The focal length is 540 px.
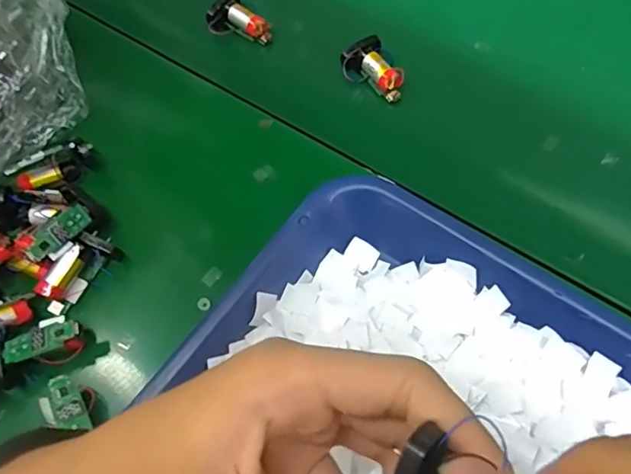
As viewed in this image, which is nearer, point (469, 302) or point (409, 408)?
point (409, 408)

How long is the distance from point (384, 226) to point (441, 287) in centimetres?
5.4

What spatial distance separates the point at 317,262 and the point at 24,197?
0.196 m

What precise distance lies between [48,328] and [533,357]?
27.5 centimetres

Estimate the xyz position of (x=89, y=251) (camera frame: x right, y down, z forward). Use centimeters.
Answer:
(-13.9, 0.9, 34.6)

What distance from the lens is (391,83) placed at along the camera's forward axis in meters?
0.392

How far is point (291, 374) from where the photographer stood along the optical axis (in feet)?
0.498

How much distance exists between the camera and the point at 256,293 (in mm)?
310

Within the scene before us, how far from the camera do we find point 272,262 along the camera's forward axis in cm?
31.8

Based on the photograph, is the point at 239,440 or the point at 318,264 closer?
the point at 239,440

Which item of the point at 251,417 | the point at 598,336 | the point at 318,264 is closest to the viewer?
the point at 251,417

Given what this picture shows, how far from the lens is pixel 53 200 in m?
0.372

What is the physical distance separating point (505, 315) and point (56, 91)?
33.7 centimetres

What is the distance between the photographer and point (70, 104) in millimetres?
406

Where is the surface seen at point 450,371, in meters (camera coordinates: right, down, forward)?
(0.074, 0.073, 0.293)

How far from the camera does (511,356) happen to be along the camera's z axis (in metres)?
0.297

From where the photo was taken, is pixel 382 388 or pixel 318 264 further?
pixel 318 264

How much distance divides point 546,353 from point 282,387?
20.1 centimetres

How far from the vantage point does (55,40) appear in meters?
0.377

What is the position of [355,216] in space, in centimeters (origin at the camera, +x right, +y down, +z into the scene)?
(2.6, -1.3, 33.8)

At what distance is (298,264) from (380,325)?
6.1cm

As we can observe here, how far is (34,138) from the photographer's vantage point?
1.301 ft

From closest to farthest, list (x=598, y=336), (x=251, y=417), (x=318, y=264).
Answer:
(x=251, y=417)
(x=598, y=336)
(x=318, y=264)
